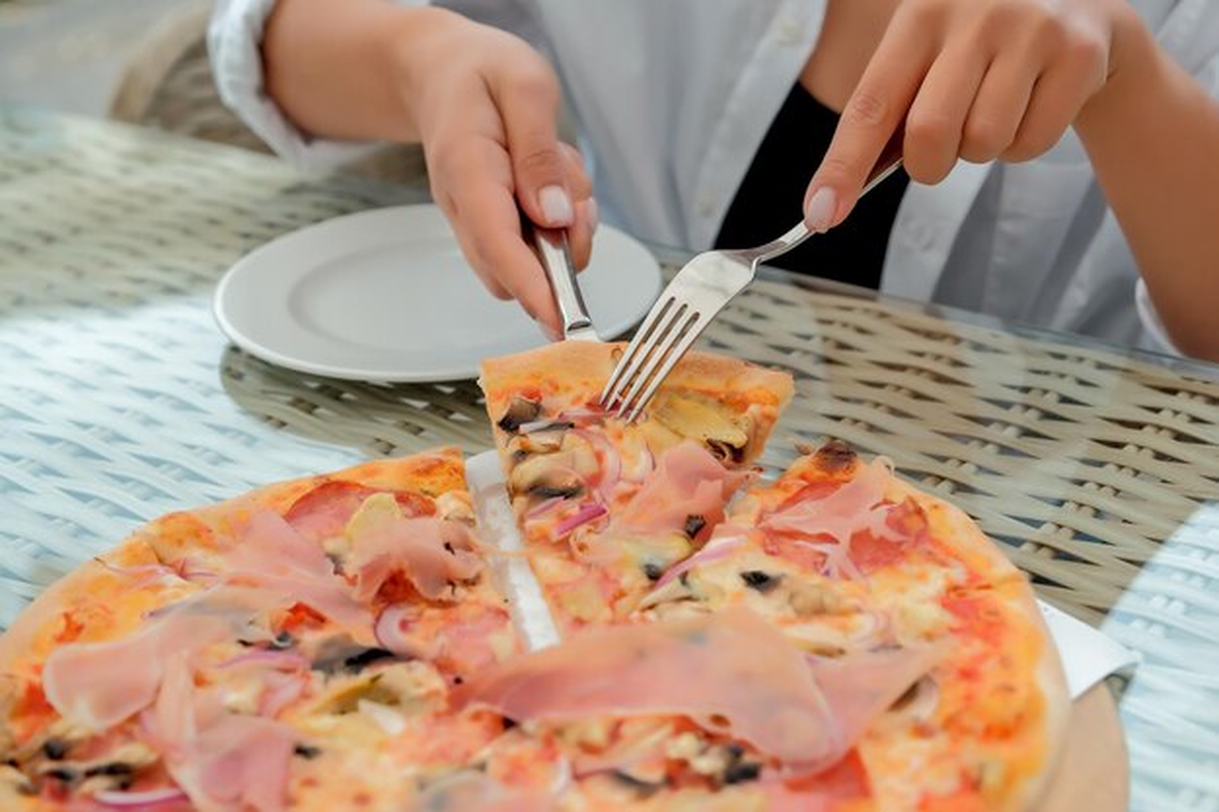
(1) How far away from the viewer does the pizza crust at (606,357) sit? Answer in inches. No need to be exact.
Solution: about 32 inches
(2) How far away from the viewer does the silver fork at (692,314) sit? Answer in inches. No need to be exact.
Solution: about 31 inches
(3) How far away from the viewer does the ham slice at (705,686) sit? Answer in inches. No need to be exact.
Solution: about 26 inches
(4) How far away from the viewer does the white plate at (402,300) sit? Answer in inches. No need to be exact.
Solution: about 38 inches
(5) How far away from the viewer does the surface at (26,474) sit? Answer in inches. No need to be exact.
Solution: about 33 inches
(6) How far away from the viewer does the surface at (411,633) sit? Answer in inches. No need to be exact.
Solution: about 28 inches
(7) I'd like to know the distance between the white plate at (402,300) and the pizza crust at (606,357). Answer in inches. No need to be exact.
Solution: about 7 inches
